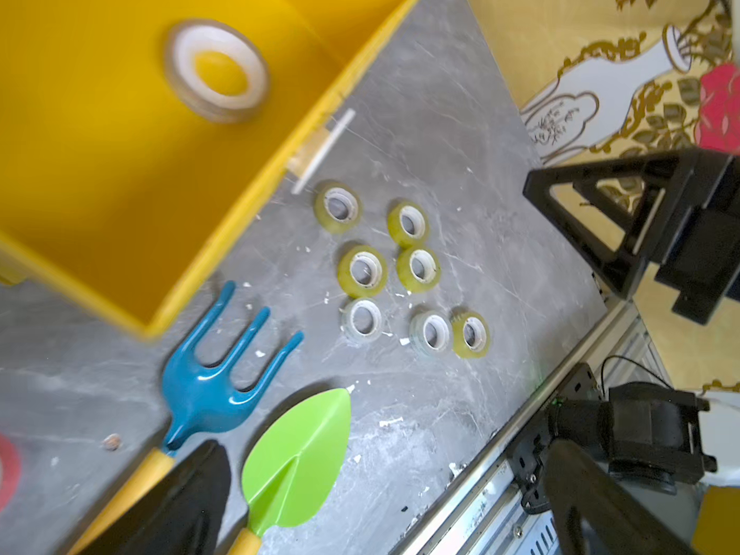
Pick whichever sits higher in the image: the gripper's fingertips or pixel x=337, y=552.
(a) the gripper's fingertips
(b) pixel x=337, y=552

(a) the gripper's fingertips

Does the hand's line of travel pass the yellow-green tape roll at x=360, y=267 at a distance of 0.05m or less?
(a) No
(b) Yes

(a) No

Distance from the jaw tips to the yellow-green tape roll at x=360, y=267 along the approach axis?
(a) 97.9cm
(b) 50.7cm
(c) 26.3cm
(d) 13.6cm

(c) 26.3cm

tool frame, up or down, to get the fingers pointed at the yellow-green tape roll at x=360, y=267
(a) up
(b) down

(b) down

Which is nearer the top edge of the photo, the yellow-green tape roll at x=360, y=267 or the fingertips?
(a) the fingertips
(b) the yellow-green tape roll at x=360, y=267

(b) the yellow-green tape roll at x=360, y=267

